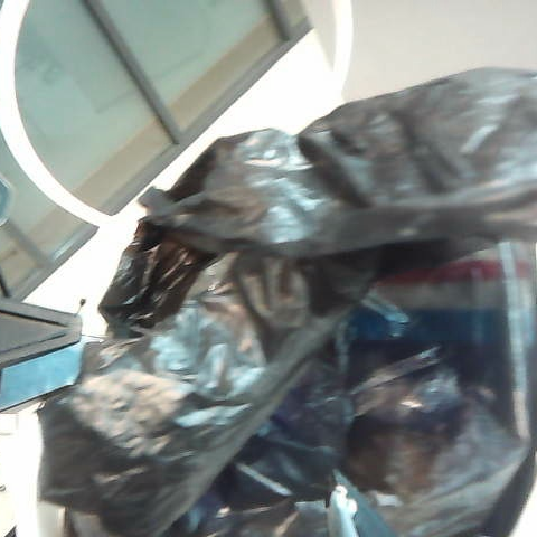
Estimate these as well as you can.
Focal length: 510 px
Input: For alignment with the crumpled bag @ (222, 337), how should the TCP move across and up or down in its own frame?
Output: Right by 1.3 cm, up by 0.2 cm
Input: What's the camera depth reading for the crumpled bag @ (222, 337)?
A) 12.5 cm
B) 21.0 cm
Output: A) 12.5 cm
